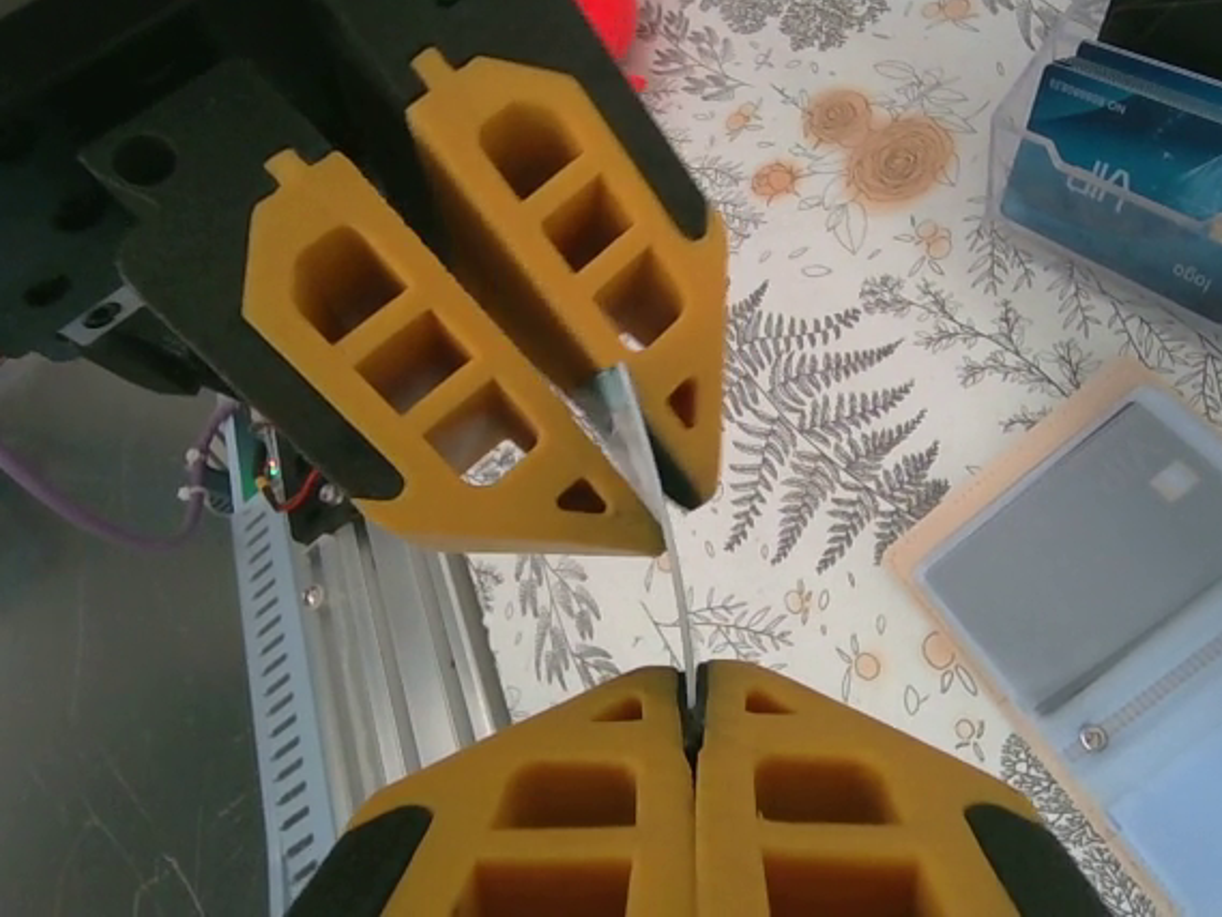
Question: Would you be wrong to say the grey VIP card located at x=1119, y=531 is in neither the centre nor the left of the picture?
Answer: no

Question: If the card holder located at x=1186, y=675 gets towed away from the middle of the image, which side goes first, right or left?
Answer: right

